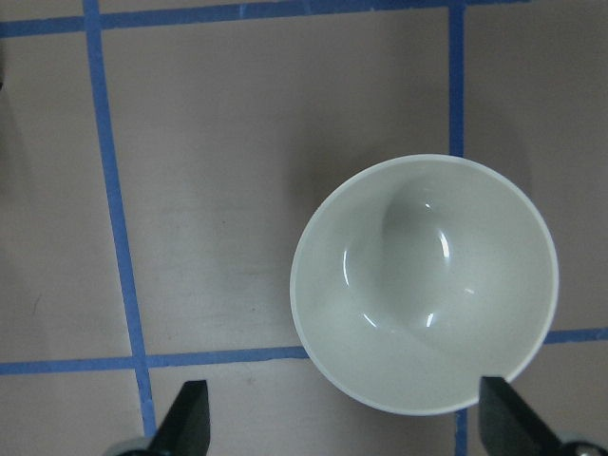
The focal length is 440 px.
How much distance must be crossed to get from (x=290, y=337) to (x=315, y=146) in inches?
5.56

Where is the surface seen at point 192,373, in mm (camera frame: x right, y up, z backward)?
(-86, -108, -332)

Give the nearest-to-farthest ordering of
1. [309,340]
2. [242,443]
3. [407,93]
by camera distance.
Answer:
[309,340] < [407,93] < [242,443]

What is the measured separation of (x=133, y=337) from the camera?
0.326 m

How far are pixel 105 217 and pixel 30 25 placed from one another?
0.131 meters

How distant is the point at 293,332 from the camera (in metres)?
0.328

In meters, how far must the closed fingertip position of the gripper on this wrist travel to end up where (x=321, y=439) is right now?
0.211

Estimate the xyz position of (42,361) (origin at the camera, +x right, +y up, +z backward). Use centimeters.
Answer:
(-19.8, -9.9, -33.0)

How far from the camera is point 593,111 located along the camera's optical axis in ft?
0.968

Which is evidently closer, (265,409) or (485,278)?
(485,278)

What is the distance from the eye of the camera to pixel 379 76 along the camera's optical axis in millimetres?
289

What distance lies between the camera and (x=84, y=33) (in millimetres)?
284

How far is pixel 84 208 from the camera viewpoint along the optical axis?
1.009ft

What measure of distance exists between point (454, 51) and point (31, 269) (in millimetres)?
328

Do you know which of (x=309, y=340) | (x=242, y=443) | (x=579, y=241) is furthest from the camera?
(x=242, y=443)

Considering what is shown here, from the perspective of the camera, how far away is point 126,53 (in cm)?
28.5

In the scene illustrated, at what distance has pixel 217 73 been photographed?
289 millimetres

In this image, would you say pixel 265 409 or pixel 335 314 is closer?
pixel 335 314

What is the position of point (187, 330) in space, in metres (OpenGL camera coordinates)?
(-0.088, -0.074, -0.325)

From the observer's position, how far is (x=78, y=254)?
0.314 meters

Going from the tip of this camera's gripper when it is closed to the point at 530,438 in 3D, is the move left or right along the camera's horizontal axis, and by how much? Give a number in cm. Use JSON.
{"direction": "right", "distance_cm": 4.3}

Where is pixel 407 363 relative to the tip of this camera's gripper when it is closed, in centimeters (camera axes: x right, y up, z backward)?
(5.6, -3.3, -13.8)

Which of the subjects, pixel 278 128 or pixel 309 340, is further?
pixel 278 128

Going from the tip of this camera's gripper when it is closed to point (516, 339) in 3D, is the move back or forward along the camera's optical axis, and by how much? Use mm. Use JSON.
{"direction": "forward", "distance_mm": 111}

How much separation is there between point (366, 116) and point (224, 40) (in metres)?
0.104

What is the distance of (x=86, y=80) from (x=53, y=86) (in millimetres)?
23

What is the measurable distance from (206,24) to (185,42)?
0.018 m
